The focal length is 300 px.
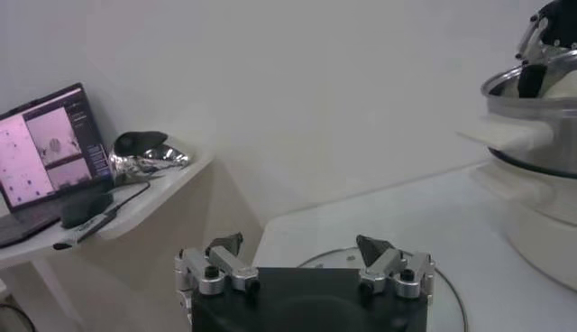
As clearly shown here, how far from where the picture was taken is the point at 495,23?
57.1 centimetres

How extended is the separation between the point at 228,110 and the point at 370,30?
351 millimetres

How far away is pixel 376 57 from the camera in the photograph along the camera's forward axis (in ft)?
2.020

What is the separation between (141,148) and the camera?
66.2cm

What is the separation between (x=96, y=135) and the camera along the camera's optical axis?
2.308ft

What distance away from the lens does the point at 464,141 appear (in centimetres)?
64.3

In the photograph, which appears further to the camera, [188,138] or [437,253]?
[188,138]

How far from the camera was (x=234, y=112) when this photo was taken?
0.691 metres

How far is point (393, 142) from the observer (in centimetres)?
66.4

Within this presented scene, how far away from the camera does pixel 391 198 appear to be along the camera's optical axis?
0.647m

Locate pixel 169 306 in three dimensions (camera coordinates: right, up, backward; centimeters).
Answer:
(-36.5, -41.3, -90.3)

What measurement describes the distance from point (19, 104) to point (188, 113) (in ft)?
1.509

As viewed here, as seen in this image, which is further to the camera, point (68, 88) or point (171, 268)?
point (171, 268)

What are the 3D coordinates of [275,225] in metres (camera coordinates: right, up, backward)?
(-0.032, -0.131, -0.725)

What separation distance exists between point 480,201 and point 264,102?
0.474m

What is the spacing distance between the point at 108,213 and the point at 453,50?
69.4cm

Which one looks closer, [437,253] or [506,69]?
[437,253]

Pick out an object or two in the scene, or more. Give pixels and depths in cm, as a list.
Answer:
- laptop screen (43,149): 73.7 cm
